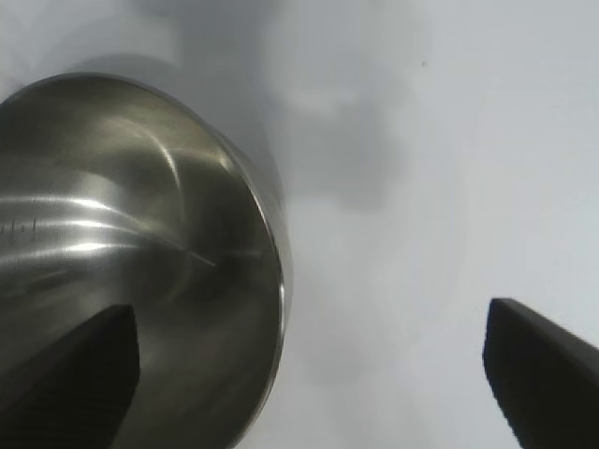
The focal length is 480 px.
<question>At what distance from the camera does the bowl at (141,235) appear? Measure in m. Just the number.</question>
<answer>0.209</answer>
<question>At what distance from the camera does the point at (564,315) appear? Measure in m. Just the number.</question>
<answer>0.168</answer>
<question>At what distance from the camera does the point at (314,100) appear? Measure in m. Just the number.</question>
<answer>0.188</answer>
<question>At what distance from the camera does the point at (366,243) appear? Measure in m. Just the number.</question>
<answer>0.185</answer>
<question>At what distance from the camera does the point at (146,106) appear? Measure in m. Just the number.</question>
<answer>0.169</answer>
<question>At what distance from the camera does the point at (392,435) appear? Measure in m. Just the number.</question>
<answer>0.186</answer>
